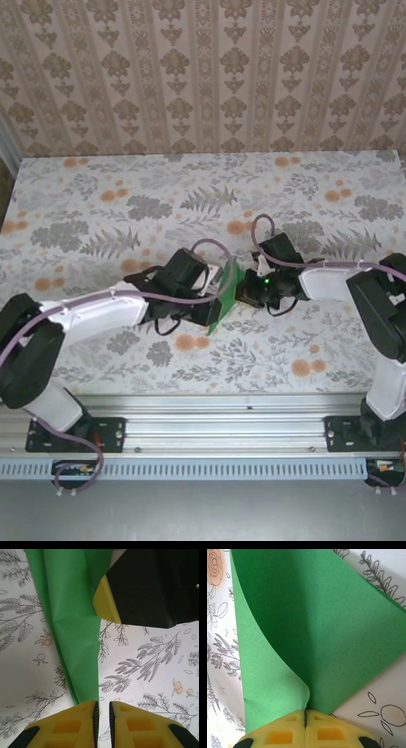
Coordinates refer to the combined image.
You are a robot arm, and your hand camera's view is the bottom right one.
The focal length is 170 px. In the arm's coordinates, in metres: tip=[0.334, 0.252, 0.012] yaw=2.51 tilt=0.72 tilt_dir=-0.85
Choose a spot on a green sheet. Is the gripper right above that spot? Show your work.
Green sheet: pixel (328, 635)
Going straight down, the gripper lands at: (307, 716)
Offset right in the image ≈ 0.014 m
Offset up in the image ≈ 0.047 m
Image right, in the arm's axes = (cos(yaw), sin(yaw)) = (cos(2.51), sin(2.51)) = (-0.807, 0.590)
Image up, in the arm's axes = (-sin(yaw), cos(yaw)) = (-0.590, -0.807)
Move = offset right × image right + offset up × image up = 0.014 × (-0.807, 0.590) + 0.047 × (-0.590, -0.807) = (-0.039, -0.030) m
Goal = tip + move = (0.334, 0.252) + (-0.039, -0.030) = (0.295, 0.222) m
Distance to move = √((-0.039)² + (-0.030)²) = 0.049 m
Lined up (within 0.02 m)? 0.049 ≥ 0.02, so no
